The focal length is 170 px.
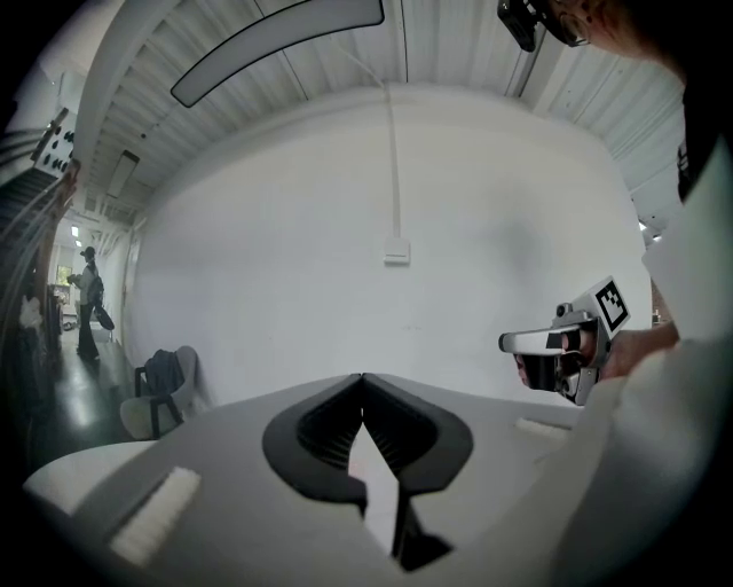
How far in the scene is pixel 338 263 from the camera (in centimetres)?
65.1

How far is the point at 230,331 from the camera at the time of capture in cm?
71.8

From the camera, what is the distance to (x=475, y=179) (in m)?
0.586

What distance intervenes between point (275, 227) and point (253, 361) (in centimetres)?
62.6

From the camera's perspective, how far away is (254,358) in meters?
0.679

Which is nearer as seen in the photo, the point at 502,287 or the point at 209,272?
the point at 502,287

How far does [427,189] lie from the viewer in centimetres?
61.7

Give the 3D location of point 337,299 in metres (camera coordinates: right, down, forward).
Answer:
(-0.102, 0.031, 0.637)

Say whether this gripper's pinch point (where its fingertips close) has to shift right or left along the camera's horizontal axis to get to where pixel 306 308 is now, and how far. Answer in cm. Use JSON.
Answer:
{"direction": "left", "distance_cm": 23.6}

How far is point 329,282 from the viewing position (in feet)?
2.130

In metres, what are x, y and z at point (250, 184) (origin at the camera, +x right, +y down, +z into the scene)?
(-0.661, -0.622, 0.798)

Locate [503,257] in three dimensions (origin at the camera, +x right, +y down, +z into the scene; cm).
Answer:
(52.0, -12.8, 54.1)

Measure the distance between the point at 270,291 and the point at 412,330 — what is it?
59.8 centimetres

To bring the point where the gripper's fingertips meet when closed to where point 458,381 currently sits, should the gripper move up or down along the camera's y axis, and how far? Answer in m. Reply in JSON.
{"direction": "down", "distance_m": 0.265}

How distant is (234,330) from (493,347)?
1.109m

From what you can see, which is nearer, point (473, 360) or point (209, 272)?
point (473, 360)

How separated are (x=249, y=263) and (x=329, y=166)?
1.961 feet

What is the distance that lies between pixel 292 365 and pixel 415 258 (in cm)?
63.4

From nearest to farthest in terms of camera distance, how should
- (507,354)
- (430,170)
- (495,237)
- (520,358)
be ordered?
(520,358), (507,354), (495,237), (430,170)

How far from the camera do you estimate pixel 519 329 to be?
0.503 meters

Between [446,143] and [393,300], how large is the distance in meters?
0.784

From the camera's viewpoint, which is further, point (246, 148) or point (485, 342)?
point (246, 148)

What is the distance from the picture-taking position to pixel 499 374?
1.643 ft

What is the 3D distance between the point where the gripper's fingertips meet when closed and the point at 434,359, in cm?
53.4

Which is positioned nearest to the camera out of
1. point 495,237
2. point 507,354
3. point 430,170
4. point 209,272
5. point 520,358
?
point 520,358

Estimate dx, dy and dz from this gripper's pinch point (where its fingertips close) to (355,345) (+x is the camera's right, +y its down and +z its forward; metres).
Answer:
(-0.041, 0.143, 0.498)

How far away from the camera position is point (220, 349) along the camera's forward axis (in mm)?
723
